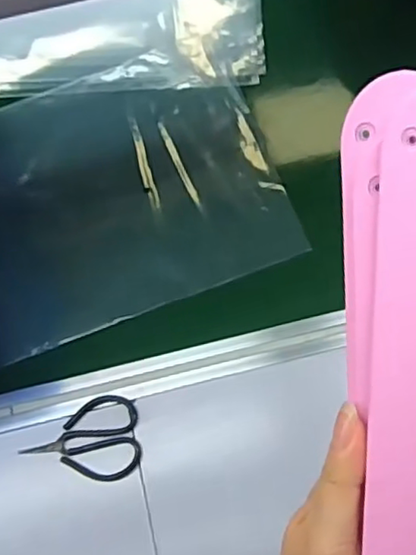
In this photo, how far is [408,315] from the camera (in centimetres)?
23.8

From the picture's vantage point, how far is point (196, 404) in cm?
61.2

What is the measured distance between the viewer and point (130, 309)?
67.5 cm

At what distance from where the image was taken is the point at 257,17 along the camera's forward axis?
2.561 feet

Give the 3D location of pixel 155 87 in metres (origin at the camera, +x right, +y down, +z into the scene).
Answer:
(-0.054, -0.213, 0.760)

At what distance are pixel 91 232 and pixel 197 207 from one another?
122 millimetres

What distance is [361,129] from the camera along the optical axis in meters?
0.260

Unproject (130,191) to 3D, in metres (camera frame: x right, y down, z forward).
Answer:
(-0.082, -0.092, 0.733)

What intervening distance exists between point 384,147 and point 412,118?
0.051 ft

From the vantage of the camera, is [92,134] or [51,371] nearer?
[51,371]

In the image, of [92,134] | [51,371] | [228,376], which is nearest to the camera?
[228,376]

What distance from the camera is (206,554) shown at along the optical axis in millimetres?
565

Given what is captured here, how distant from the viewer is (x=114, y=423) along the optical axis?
0.616m

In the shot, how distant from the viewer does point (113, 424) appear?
61.5 cm

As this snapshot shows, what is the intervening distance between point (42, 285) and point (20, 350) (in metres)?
0.075

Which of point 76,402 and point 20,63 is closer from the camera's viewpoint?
point 76,402

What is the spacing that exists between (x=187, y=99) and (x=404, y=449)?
0.580m

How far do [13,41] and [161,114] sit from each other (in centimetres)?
21.1

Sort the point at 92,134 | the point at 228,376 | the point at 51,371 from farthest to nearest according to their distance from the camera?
1. the point at 92,134
2. the point at 51,371
3. the point at 228,376

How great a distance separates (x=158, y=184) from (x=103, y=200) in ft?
0.214

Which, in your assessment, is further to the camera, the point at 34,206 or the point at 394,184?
the point at 34,206

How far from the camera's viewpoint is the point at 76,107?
77.7cm

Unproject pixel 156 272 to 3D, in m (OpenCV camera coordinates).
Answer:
(-0.053, -0.002, 0.686)
